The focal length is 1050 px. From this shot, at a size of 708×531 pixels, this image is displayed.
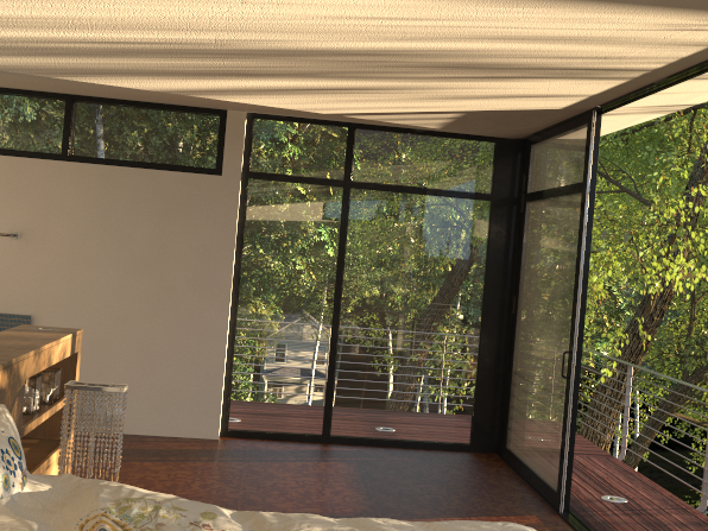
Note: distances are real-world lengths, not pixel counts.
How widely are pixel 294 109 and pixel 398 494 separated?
8.43 ft

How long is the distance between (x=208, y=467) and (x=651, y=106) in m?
3.70

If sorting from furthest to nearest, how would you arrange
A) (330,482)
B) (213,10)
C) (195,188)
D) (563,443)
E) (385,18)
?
(195,188) → (330,482) → (563,443) → (385,18) → (213,10)

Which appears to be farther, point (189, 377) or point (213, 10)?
point (189, 377)

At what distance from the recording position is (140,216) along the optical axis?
792 cm

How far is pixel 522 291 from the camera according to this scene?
784cm

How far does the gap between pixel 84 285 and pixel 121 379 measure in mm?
746

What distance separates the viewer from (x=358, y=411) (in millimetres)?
8180

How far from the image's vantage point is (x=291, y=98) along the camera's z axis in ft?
16.5

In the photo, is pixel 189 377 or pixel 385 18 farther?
pixel 189 377

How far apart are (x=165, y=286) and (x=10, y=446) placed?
15.2 ft

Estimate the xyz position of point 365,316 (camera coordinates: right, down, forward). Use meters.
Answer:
(0.09, 0.40, 8.16)

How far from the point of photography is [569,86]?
17.1ft

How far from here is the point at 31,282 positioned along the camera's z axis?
25.9 feet

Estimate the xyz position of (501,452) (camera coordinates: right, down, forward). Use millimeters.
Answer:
(1160, 1464, 8204)

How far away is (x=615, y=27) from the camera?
12.1ft

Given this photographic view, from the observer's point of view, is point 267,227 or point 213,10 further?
point 267,227

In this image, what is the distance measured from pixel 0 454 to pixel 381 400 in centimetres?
514

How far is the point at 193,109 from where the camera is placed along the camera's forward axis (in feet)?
26.3

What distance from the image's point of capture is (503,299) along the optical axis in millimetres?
8232

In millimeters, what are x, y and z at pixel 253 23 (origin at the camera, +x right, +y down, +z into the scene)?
(-306, -745, 3243)

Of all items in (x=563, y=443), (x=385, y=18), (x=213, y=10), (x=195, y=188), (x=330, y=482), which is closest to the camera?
(x=213, y=10)

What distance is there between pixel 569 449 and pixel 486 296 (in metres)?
2.01
